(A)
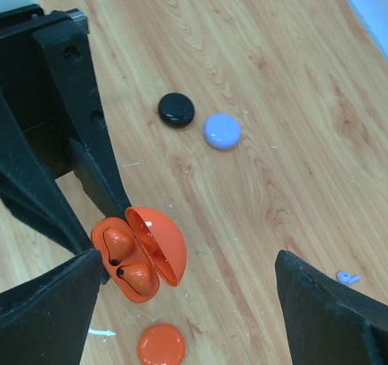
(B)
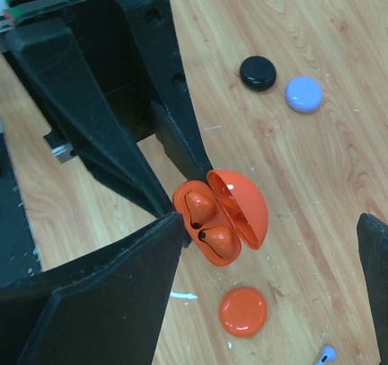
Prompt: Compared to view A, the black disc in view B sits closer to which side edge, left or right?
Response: right

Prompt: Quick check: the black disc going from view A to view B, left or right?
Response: right

